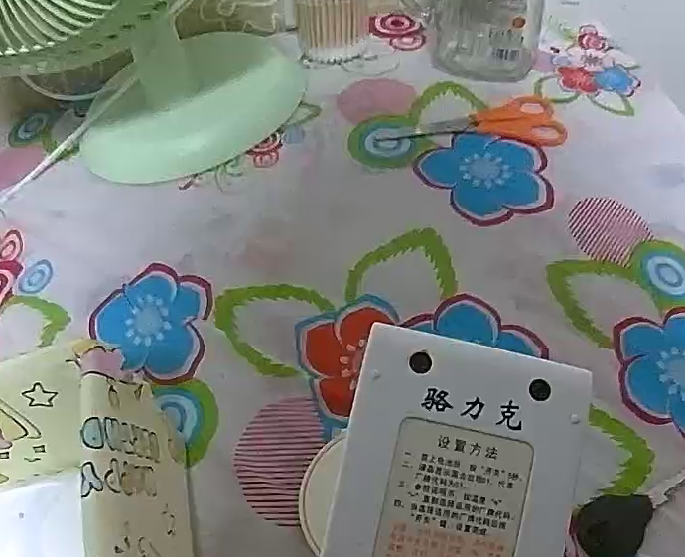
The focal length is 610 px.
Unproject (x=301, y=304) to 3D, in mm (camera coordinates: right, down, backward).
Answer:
(-22, 13, -327)

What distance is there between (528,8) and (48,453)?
1.294ft

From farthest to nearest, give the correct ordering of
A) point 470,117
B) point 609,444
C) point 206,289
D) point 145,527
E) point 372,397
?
point 470,117 > point 206,289 > point 609,444 > point 145,527 > point 372,397

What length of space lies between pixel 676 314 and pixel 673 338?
17 mm

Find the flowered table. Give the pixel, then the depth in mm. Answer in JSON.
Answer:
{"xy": [298, 225], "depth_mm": 364}

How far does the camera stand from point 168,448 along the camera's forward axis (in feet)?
0.826

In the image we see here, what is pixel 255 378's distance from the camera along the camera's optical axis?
0.302 m

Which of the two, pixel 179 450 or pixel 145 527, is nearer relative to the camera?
pixel 145 527

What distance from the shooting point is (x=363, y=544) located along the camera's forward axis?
0.323 feet

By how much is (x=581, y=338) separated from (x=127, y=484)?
0.747ft

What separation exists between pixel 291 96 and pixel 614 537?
0.358m

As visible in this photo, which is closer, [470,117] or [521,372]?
[521,372]

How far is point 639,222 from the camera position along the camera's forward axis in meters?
0.345

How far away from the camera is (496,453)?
103 mm

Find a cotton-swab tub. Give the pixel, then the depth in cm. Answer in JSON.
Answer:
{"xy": [333, 12], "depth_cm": 44.0}

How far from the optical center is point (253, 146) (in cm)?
41.5

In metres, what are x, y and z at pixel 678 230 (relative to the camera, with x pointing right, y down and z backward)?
(0.204, -0.041, -0.340)

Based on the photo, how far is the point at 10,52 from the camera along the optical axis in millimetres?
278

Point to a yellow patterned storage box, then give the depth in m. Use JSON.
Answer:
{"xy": [10, 553], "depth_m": 0.251}

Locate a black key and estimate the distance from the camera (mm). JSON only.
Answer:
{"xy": [616, 528], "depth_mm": 230}

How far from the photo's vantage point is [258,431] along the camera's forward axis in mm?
284
